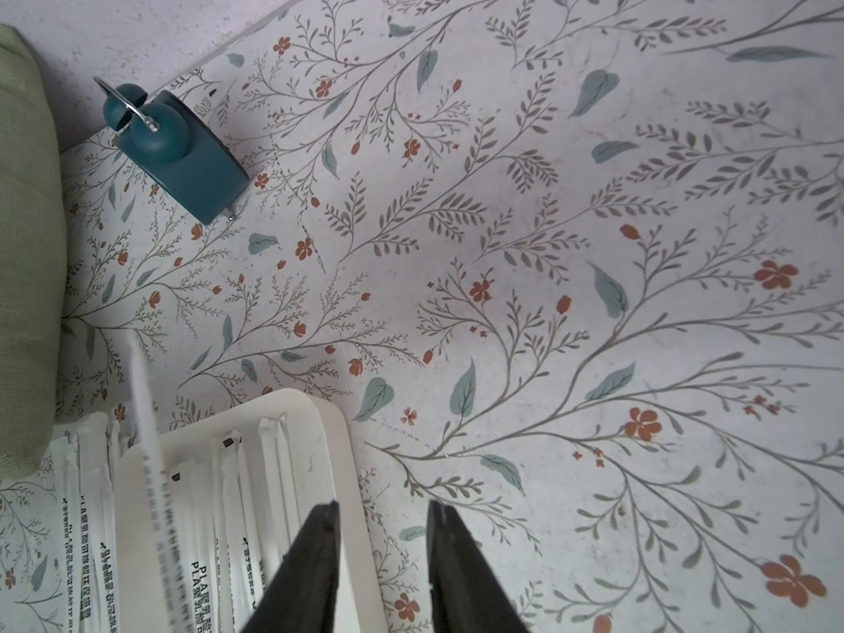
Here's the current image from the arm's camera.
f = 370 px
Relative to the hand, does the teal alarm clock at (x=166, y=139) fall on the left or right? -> left
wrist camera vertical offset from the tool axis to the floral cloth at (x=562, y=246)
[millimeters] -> up by 27
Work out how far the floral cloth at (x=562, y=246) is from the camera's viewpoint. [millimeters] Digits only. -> 218
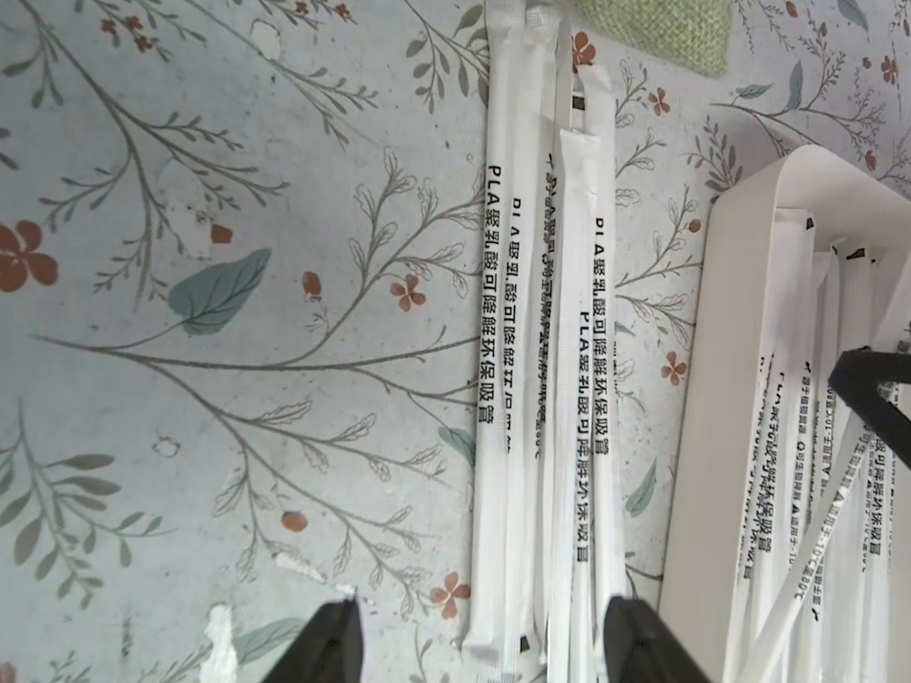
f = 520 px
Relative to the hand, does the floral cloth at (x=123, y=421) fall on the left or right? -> left
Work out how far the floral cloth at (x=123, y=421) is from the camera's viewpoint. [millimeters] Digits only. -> 145
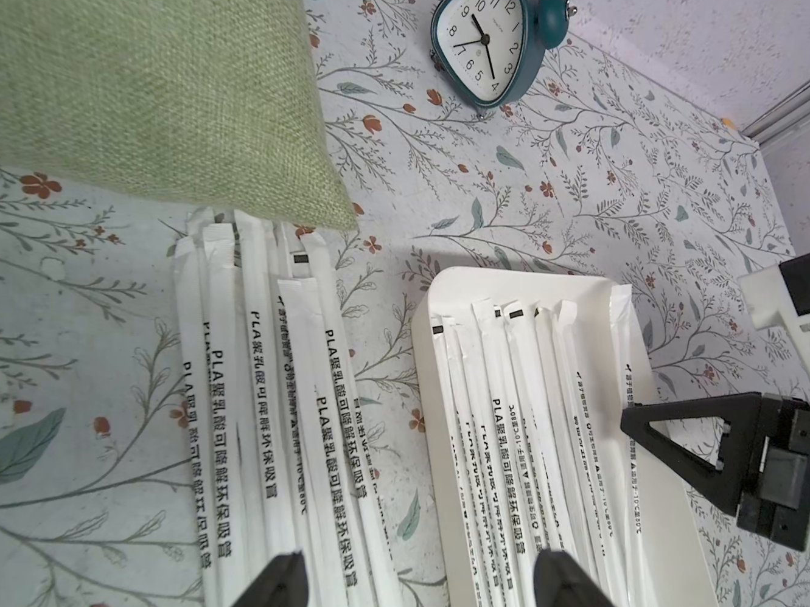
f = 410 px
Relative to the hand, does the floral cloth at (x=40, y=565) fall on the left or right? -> left
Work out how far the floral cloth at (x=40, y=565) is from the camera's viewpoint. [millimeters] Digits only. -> 160
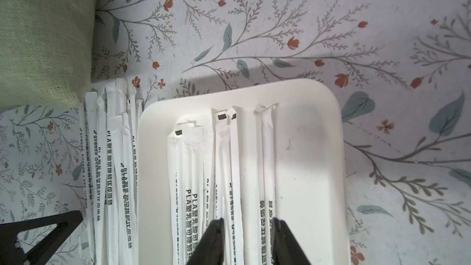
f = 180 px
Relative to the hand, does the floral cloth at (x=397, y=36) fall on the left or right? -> right
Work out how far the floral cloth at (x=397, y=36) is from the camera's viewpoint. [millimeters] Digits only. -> 148
